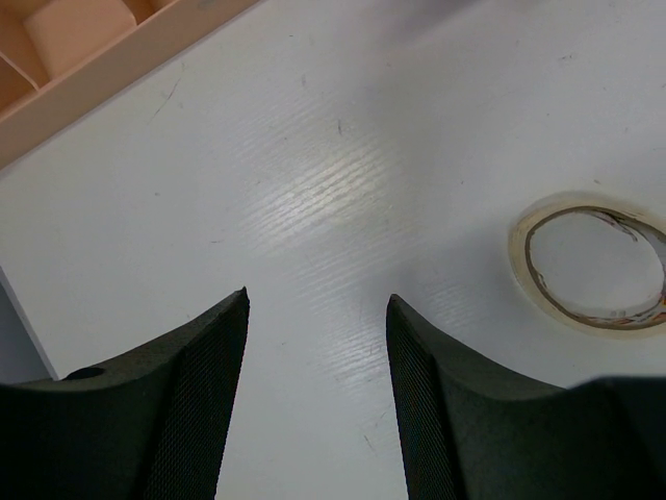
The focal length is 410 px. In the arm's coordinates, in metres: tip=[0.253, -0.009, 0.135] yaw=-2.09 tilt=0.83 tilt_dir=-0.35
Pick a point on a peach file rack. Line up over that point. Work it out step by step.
Peach file rack: pixel (95, 52)
Going straight down, the gripper lands at: (359, 267)
Gap right in the image: about -0.176 m
Gap up in the image: about 0.143 m
Image right, in the arm's axes = (cos(yaw), sin(yaw)) = (cos(-2.09), sin(-2.09)) = (-0.496, -0.868)
Image up, in the arm's axes = (-sin(yaw), cos(yaw)) = (0.868, -0.496)
Move = gap right * image right + gap up * image up = -0.176 * (-0.496, -0.868) + 0.143 * (0.868, -0.496) = (0.211, 0.082) m
Target = tip + move = (0.253, -0.009) + (0.211, 0.082) = (0.464, 0.073) m
Length of the move = sqrt(0.211^2 + 0.082^2) = 0.226 m
Already lined up (within 0.02 m)? 0.226 >= 0.02, so no
